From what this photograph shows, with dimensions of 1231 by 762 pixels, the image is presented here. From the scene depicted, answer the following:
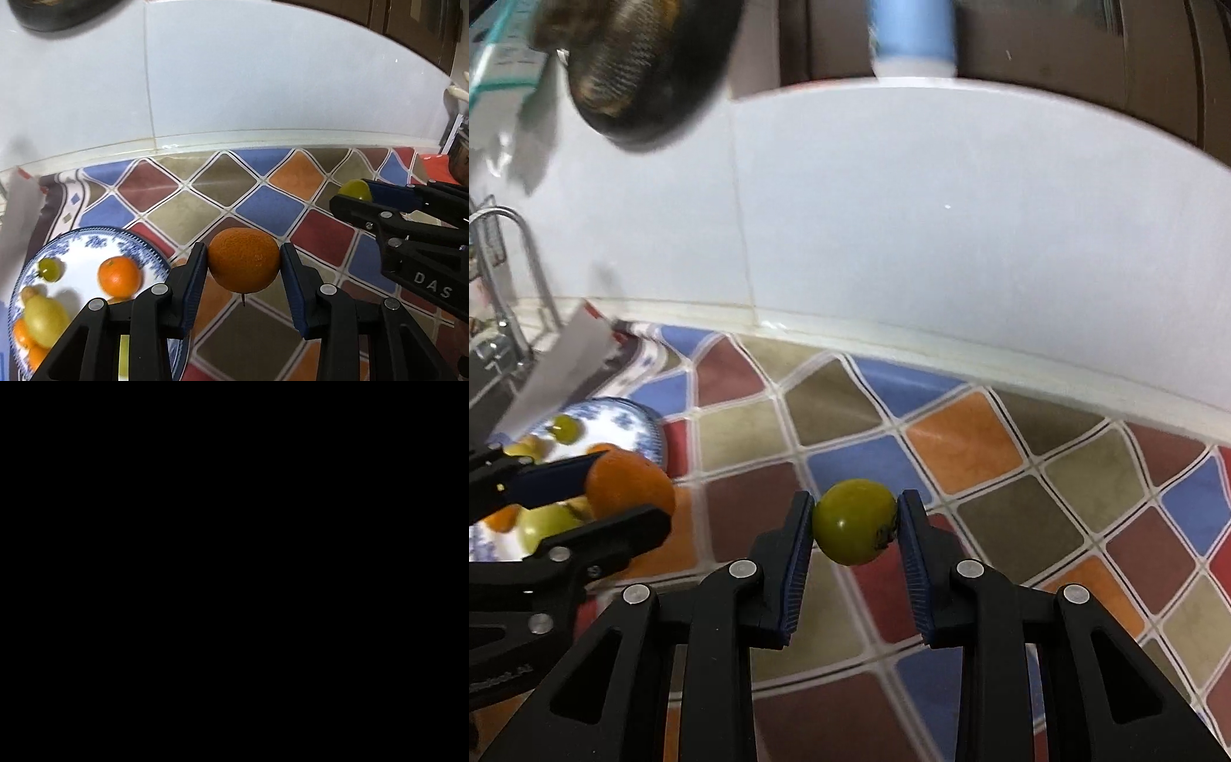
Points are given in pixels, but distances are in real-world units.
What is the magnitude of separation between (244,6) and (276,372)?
0.359 m

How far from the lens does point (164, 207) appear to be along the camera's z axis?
26.2 cm

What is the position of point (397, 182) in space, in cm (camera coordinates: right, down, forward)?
(29.8, -1.5, 32.2)

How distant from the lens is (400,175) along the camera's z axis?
0.332 meters

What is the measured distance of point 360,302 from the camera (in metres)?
0.069

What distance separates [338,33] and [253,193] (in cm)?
25.7

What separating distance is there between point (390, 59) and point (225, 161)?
1.070ft

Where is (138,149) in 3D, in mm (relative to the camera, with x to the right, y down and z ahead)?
(-130, -55, 276)

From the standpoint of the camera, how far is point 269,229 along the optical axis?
0.797 feet

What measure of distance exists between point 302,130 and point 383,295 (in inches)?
9.99

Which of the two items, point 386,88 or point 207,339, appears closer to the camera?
point 207,339

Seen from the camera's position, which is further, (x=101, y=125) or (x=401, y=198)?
(x=101, y=125)

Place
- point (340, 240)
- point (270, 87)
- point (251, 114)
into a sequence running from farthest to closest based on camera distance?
point (251, 114) > point (270, 87) > point (340, 240)

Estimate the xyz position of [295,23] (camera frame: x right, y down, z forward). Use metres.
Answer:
(0.073, -0.207, 0.206)

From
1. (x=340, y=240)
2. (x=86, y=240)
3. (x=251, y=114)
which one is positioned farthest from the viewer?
(x=251, y=114)

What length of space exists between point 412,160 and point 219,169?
40.0 centimetres

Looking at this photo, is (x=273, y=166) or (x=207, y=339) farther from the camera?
(x=273, y=166)

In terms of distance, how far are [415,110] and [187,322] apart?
1.716 feet

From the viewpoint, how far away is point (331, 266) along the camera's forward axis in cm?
20.5

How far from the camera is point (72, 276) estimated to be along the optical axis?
0.173 metres

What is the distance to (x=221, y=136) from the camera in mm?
294

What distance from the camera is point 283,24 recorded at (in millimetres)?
207

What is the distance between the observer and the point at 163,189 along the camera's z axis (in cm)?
28.1
